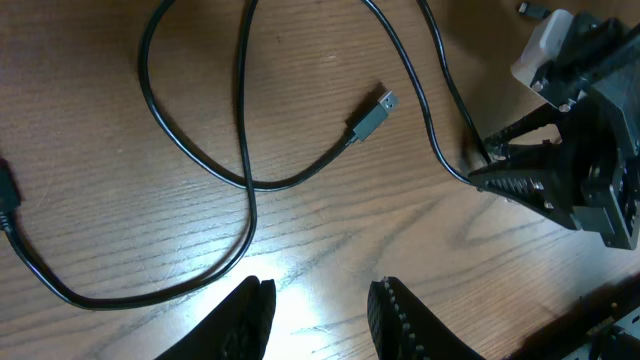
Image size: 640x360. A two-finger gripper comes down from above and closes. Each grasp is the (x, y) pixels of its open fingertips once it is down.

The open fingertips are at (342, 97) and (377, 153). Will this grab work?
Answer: Yes

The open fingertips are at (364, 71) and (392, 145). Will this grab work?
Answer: Yes

